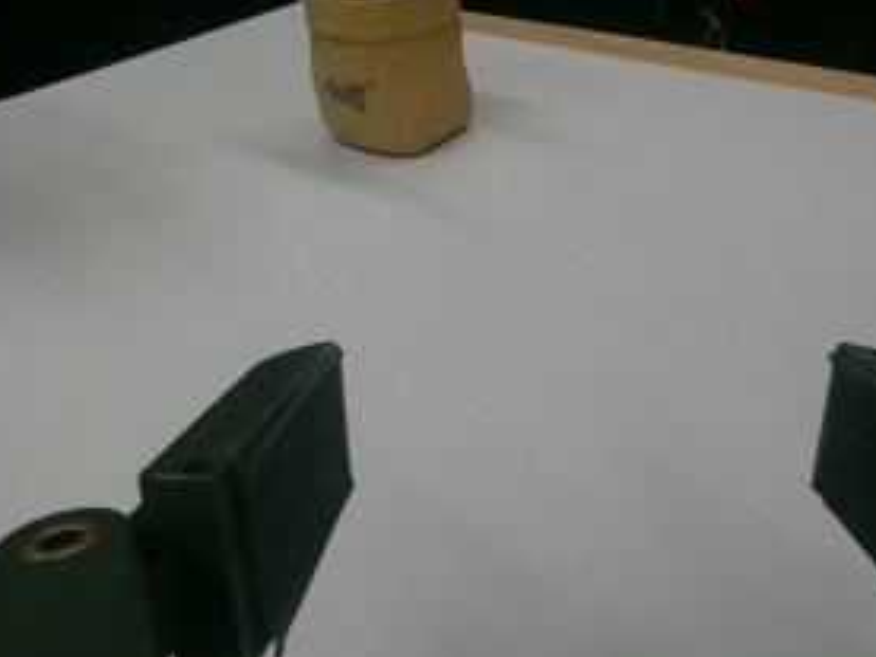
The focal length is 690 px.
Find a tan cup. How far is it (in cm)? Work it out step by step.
Location: (388, 46)
Edge pixels: (316, 78), (461, 59)
Span in pixels = √((461 − 316)² + (78 − 59)²) = 146 px
True span ≈ 7.4 cm
Distance = focal length × true span ÷ span in pixels = 690 × 7.4 ÷ 146 = 35.0 cm
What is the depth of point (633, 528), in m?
0.177
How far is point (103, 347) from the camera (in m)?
0.253
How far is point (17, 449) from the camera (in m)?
0.216
